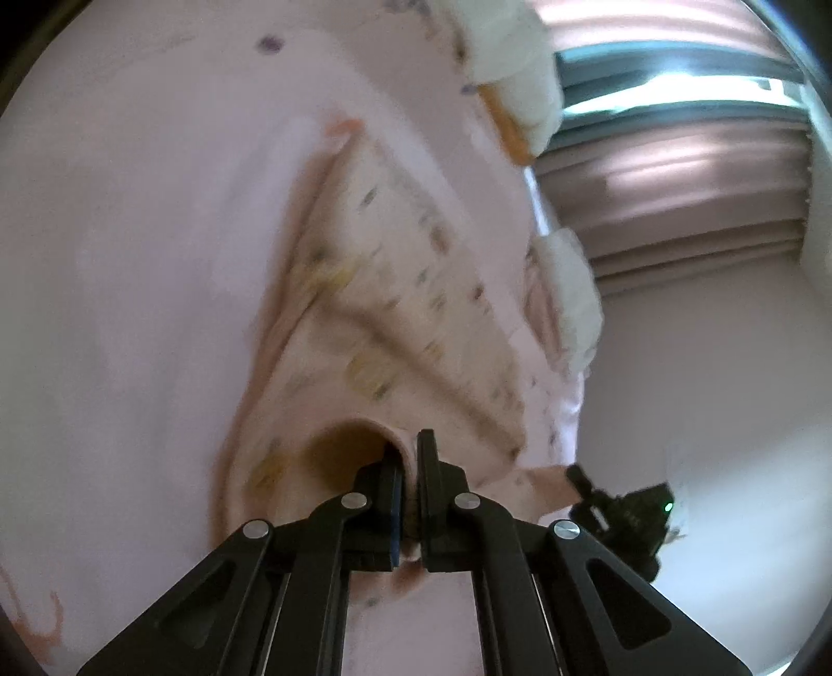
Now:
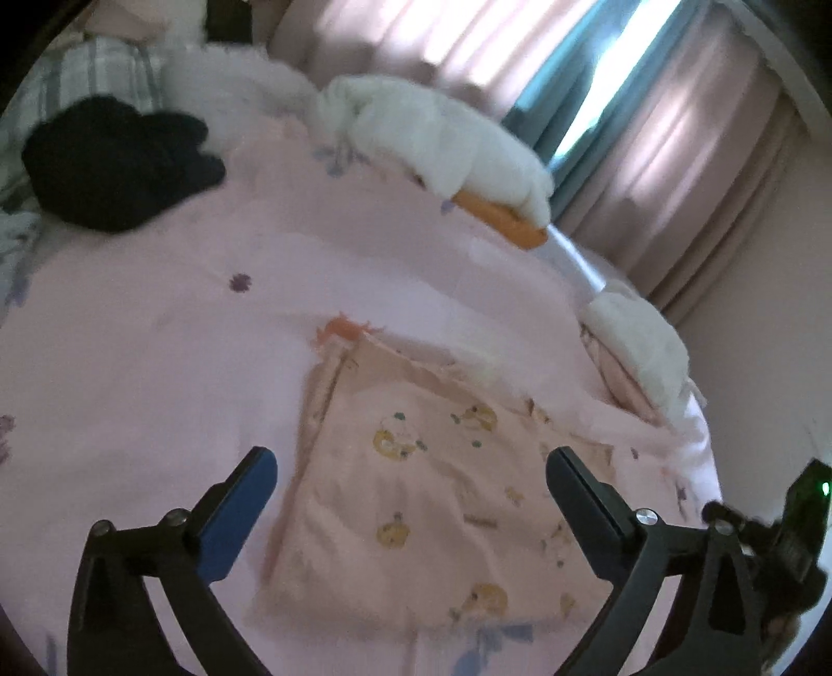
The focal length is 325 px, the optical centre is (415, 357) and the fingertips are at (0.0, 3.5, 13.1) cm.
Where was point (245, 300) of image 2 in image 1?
[274, 59]
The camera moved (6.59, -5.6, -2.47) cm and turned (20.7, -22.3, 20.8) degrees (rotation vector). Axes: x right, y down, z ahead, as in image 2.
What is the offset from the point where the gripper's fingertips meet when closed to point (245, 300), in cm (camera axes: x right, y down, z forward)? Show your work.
Match in image 1: (274, 59)
Lens distortion: too large to triangulate
Estimated depth ≈ 26.1 cm
Right of the camera ≈ -15.3 cm
Down from the camera ≈ -5.2 cm
From the fingertips = (right, down, depth) − fingertips = (-15.3, -5.2, 26.1) − (0.0, 3.5, 13.1) = (-15.3, -8.7, 13.0) cm
If I closed now, would that point be between the fingertips? no
